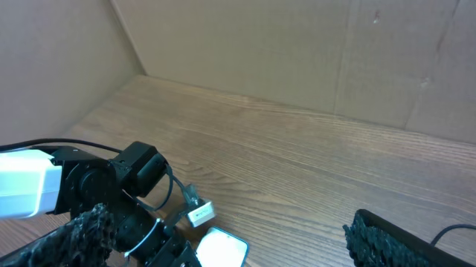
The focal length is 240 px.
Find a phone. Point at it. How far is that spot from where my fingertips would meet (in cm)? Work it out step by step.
Where the fingertips would meet: at (235, 220), depth ≈ 9.5 cm
Phone: at (222, 251), depth ≈ 40.2 cm
Ahead = object depth - fingertip depth = 40.2 - 9.5 = 30.7 cm
Right of the fingertips ≈ -2.3 cm
Down from the fingertips ≈ 16.4 cm
Total distance = √(ahead² + right² + down²) = √(30.7² + (-2.3)² + 16.4²) = 34.9 cm
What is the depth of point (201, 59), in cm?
69.5
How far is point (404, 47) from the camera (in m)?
0.410
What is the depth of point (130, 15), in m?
0.727
